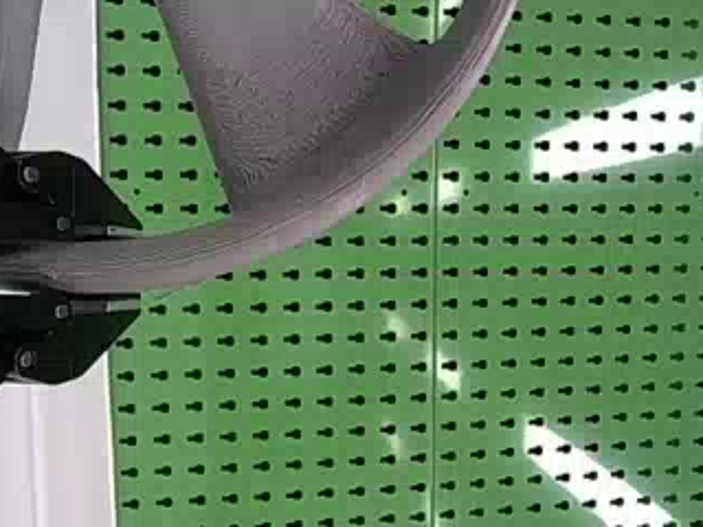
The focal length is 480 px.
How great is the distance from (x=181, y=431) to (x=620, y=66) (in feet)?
2.931

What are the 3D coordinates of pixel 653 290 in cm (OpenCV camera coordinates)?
(49.8, 4.6, 80.0)

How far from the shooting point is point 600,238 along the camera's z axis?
78.8 centimetres

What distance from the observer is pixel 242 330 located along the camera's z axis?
70.8 centimetres

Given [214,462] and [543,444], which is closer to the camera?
[214,462]

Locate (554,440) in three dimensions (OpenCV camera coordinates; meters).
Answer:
(0.331, 0.290, 0.783)

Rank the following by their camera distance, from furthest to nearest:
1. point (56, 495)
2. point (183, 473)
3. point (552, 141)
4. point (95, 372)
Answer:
point (552, 141) > point (183, 473) > point (95, 372) > point (56, 495)

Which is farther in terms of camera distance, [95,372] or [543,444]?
[543,444]

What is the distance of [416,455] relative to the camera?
2.465 ft

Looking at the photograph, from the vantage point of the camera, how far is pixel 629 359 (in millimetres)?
797

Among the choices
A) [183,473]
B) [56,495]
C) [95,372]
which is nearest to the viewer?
[56,495]

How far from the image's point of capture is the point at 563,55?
2.485 feet

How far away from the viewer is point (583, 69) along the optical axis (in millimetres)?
763

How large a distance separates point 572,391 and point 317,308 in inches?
17.36

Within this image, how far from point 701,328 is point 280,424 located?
2.366ft

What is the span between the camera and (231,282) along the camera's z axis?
2.305 ft

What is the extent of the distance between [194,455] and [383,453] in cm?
29.1

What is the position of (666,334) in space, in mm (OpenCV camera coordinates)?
(524, 119, 805)

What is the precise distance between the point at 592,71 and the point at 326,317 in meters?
0.573

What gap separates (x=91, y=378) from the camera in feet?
2.065

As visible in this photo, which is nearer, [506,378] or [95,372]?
[95,372]

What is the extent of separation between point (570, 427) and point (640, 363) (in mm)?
159

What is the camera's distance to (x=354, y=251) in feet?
2.383
